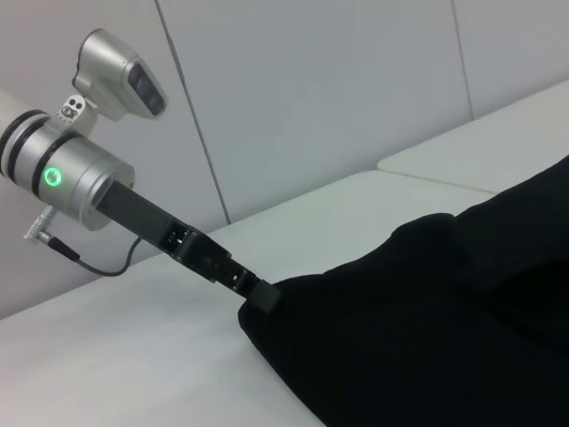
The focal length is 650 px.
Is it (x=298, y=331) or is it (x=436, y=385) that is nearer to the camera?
(x=436, y=385)

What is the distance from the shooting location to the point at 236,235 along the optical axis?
0.745 m

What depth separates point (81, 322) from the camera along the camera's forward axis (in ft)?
2.060

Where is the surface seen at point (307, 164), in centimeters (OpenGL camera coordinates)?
(3.0, 6.4, -83.9)

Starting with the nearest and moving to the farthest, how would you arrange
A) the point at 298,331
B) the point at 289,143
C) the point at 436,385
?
the point at 436,385 → the point at 298,331 → the point at 289,143

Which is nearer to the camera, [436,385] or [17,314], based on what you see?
[436,385]

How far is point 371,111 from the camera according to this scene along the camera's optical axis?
2.832 ft

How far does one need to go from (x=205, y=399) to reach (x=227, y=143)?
1.339ft

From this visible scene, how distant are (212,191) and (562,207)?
403 mm

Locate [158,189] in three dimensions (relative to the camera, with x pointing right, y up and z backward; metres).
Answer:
(-0.148, 0.028, -0.763)

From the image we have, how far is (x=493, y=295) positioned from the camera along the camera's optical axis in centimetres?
45.3

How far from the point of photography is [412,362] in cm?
40.3

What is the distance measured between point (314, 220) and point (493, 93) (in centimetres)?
39.6

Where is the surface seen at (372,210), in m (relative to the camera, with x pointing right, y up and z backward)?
(0.095, 0.003, -0.698)

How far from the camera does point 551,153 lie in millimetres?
705

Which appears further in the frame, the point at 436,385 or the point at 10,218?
the point at 10,218

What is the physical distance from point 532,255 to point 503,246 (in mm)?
29

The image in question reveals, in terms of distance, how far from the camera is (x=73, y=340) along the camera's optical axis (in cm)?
59.0

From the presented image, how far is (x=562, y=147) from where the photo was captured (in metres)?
0.715

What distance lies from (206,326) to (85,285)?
0.826 ft

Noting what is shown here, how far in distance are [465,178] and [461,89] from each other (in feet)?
0.832

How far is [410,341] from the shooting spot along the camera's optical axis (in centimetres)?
42.5

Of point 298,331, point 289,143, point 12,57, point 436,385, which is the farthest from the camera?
point 289,143
